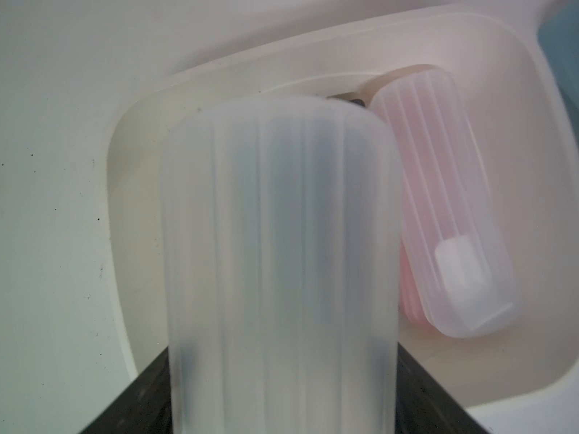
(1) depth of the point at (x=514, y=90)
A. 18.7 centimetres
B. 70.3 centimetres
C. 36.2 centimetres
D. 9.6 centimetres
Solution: A. 18.7 centimetres
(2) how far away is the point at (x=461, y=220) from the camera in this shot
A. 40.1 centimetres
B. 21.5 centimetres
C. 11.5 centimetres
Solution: B. 21.5 centimetres
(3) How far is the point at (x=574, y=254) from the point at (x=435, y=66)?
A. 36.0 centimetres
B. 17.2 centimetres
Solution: B. 17.2 centimetres
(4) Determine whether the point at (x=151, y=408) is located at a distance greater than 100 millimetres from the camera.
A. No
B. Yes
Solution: A. No
